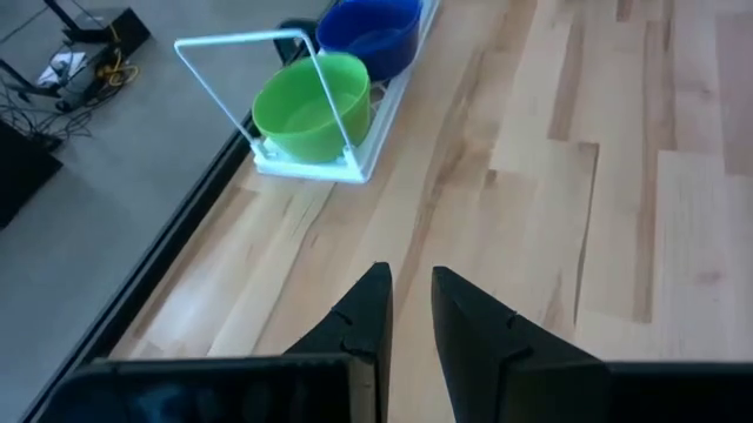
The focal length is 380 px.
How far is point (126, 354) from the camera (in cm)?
33.2
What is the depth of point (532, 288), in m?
0.277
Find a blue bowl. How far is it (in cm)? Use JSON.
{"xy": [367, 28], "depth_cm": 47.9}
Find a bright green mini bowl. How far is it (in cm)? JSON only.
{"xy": [294, 118], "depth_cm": 43.1}
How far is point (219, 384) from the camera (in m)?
0.036
